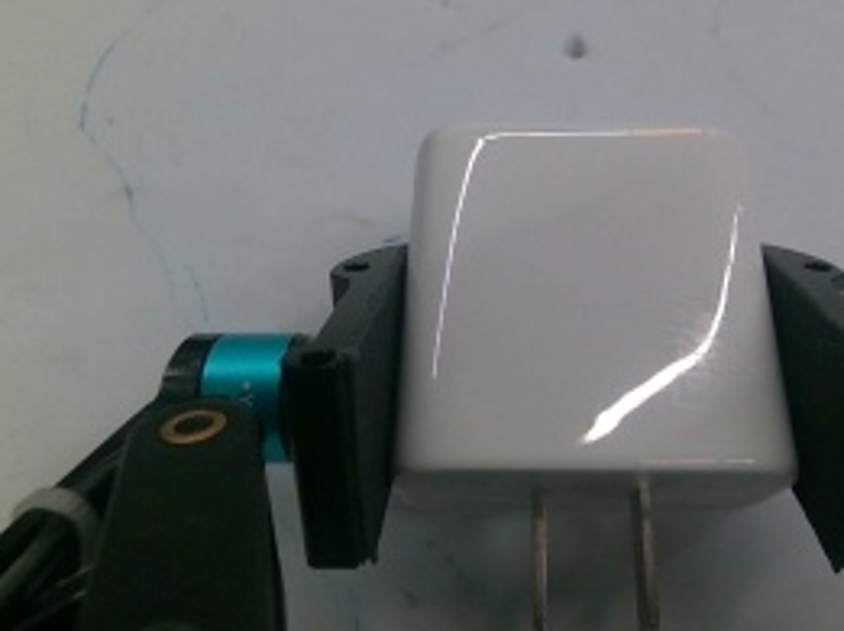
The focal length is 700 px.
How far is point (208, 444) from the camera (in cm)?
6.4
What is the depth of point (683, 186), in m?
0.086
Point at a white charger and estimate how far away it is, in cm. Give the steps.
Pixel: (590, 389)
Edge pixels: (403, 375), (782, 381)
Span in the image = sqrt((782 - 403)^2 + (381 - 375)^2) = 379 px
Actual span: about 4.2 cm
Depth = focal length * actual span / span in the image = 700 * 4.2 / 379 = 7.8 cm
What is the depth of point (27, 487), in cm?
10.7
